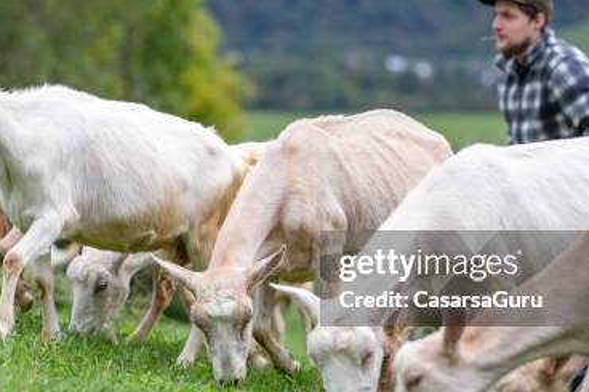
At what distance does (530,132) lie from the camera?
11.0 metres

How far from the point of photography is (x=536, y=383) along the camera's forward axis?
7.88 m

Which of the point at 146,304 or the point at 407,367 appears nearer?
the point at 407,367

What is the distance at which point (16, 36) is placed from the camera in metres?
48.4

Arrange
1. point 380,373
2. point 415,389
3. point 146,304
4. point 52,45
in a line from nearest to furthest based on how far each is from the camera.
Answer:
point 415,389 → point 380,373 → point 146,304 → point 52,45

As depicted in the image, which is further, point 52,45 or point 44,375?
point 52,45

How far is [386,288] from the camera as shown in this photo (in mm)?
8080

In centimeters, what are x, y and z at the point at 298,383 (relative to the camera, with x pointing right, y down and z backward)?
(3, 149, -970)

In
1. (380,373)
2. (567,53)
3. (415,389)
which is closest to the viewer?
(415,389)

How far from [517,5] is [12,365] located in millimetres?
5503

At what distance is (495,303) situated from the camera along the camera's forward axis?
747cm

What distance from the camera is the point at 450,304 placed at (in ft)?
26.8

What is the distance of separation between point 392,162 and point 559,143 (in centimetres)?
145

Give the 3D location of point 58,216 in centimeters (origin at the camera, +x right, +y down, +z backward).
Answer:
(-187, 17, -959)

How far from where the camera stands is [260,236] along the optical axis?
29.4 ft

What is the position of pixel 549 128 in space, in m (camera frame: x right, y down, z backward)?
(2.27, -0.60, -10.92)

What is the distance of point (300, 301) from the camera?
327 inches

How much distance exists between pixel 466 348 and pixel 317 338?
109 cm

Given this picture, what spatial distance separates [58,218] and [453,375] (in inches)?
151

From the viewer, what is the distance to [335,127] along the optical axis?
33.2 ft

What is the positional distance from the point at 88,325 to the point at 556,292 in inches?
192

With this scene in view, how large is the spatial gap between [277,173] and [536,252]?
207 cm

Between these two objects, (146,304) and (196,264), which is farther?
(146,304)
